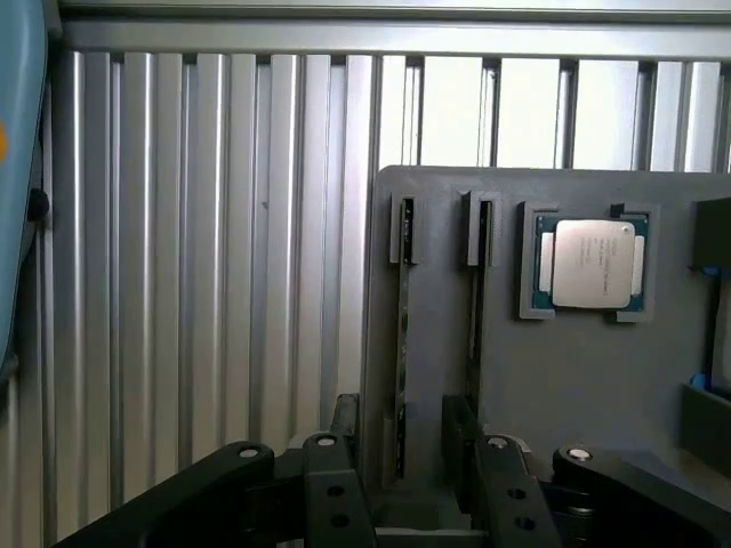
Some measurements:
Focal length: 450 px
(1) check: width of the processor chip located at (592,248) < 7 centimetres? Yes or no?
Solution: yes
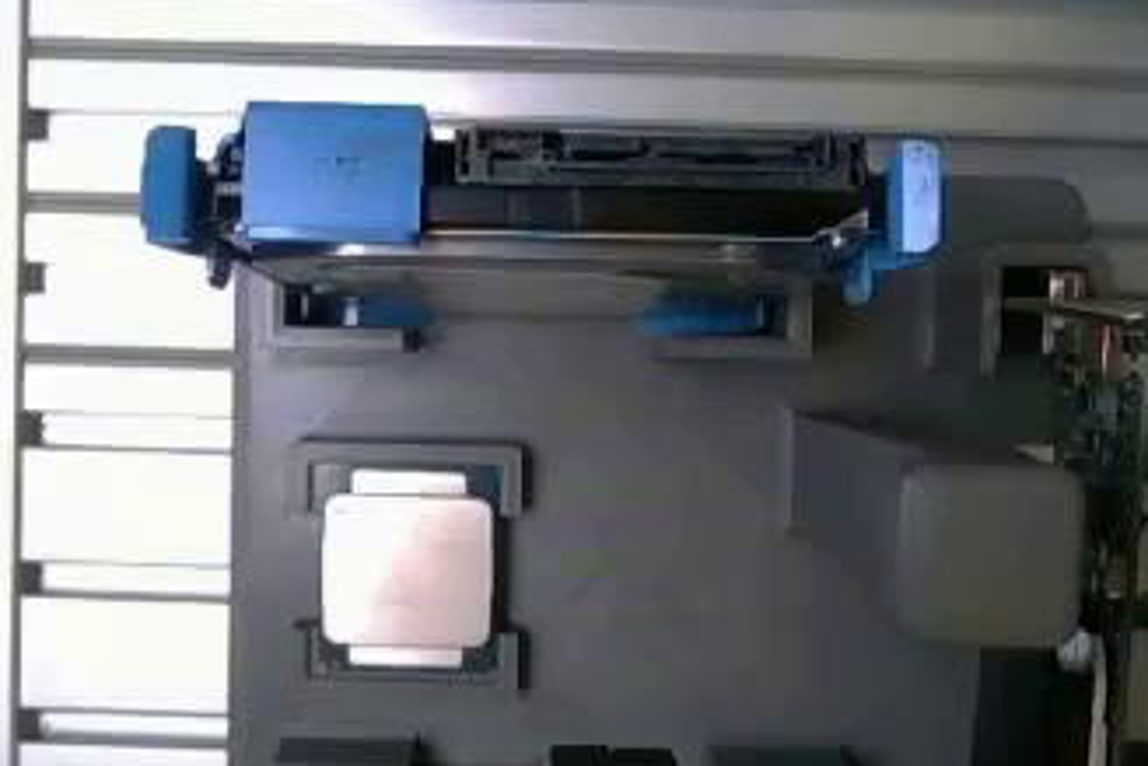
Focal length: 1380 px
(2) check: width of the square silver processor chip located at (407,571) < 9 centimetres? Yes or no?
Solution: yes
